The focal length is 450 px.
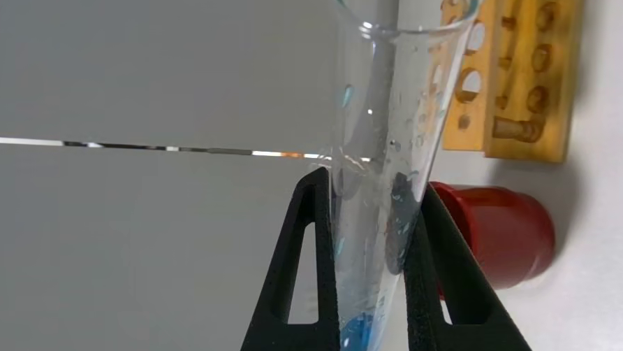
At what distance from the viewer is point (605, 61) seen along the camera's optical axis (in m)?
0.295

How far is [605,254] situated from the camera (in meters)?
0.288

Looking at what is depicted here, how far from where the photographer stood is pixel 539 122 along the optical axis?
1.054ft

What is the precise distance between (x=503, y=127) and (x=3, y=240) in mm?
399

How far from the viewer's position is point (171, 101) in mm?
416

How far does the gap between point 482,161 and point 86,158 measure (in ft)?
1.116

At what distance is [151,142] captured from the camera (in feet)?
1.354

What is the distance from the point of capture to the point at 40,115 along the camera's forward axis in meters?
0.375

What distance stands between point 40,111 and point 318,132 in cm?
25.3

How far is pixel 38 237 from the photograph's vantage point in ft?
1.255

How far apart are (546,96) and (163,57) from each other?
12.43 inches

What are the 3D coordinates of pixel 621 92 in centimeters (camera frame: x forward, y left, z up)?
(28.6, -20.0, 5.3)

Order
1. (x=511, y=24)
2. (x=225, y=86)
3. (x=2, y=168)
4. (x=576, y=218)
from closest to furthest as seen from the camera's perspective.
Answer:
(x=576, y=218) < (x=511, y=24) < (x=2, y=168) < (x=225, y=86)

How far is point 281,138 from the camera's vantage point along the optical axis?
0.465 metres

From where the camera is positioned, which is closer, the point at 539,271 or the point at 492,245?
the point at 492,245

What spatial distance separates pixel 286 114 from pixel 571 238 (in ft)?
0.923

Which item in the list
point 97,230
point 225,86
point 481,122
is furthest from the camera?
point 225,86

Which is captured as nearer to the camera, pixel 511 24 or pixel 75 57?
pixel 511 24

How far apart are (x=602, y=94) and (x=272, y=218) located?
30.8 centimetres

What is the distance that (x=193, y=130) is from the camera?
0.427 meters

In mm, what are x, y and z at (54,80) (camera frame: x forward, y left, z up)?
(376, 209, 77)

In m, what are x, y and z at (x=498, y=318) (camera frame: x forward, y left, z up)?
(0.078, -0.033, -0.025)

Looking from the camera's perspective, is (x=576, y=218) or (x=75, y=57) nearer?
(x=576, y=218)
